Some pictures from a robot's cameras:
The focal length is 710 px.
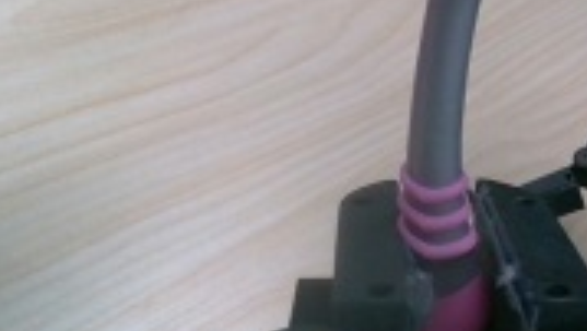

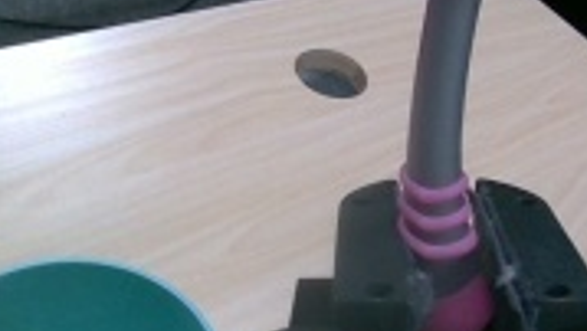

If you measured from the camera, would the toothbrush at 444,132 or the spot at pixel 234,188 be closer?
The toothbrush at 444,132.
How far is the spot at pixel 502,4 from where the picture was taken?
59 centimeters.
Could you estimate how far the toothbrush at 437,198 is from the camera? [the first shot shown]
9 centimeters.
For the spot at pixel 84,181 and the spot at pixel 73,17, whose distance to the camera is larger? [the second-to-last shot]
The spot at pixel 73,17.
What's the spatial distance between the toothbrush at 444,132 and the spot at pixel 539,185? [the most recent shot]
38 centimeters.
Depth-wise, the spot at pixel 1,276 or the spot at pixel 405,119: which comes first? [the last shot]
The spot at pixel 1,276.
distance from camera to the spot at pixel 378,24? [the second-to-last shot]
39 centimeters.
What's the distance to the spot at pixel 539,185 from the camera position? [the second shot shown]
44 centimeters.
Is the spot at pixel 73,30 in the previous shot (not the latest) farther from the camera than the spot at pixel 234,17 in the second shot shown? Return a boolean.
False
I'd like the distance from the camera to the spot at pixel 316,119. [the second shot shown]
44 centimeters.
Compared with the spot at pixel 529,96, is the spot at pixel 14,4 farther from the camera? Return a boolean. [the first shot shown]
False
